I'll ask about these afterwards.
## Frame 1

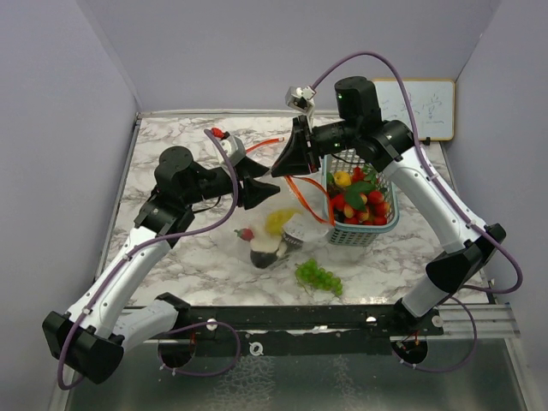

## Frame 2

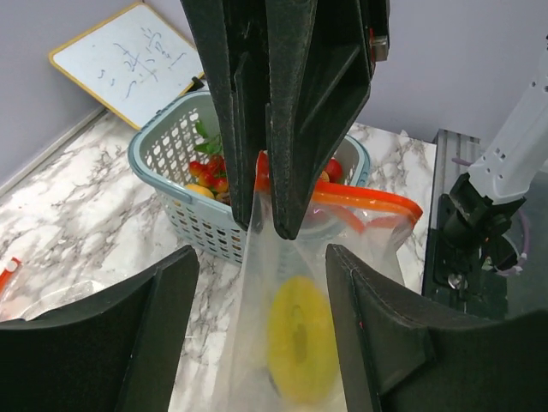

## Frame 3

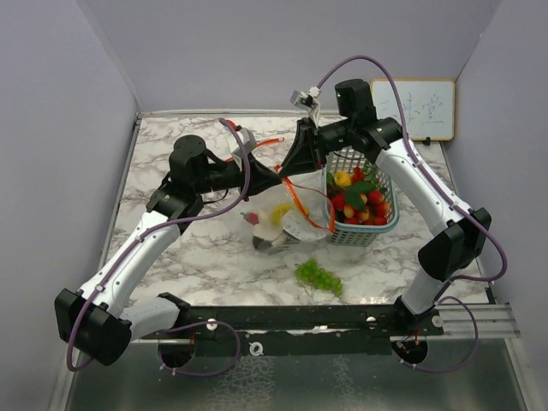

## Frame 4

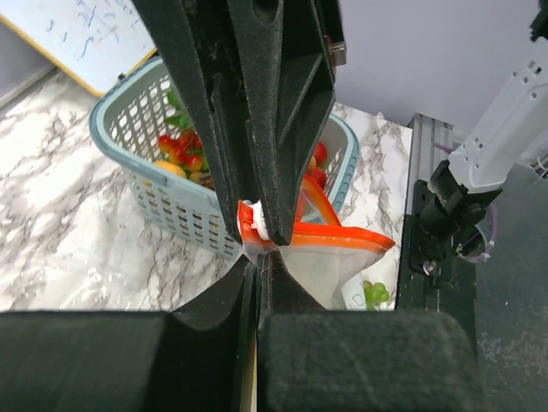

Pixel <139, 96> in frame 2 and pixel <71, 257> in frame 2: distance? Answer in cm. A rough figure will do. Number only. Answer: 35
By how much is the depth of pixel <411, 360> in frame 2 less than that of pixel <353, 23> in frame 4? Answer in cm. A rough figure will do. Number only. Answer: 59
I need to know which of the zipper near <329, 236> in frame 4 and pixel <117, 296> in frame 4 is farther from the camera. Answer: pixel <117, 296> in frame 4
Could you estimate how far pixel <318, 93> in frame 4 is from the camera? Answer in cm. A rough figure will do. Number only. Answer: 16
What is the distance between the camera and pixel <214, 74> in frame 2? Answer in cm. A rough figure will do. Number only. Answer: 12
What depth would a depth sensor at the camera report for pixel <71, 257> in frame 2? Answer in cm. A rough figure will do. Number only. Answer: 51
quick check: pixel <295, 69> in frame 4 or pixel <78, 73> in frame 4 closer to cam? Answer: pixel <295, 69> in frame 4
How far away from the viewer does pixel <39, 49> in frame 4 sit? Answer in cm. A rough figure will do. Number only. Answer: 54
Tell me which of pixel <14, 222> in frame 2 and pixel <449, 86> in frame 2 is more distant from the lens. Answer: pixel <449, 86> in frame 2
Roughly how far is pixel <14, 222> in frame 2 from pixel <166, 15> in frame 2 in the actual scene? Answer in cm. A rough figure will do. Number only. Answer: 57
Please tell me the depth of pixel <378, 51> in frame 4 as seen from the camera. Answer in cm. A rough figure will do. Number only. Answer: 68
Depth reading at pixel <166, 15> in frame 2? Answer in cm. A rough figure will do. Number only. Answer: 80
